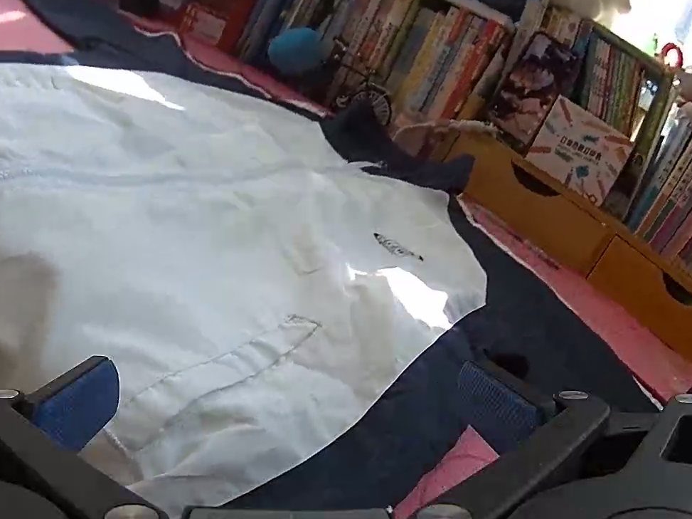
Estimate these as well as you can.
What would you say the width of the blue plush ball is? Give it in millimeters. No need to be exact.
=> Something like 80 mm.
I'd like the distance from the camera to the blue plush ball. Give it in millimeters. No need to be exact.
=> 738 mm from the camera.
